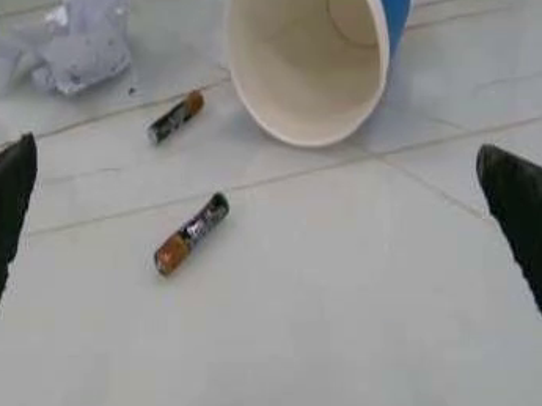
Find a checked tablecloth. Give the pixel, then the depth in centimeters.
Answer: no checked tablecloth visible
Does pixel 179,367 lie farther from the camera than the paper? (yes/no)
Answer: no
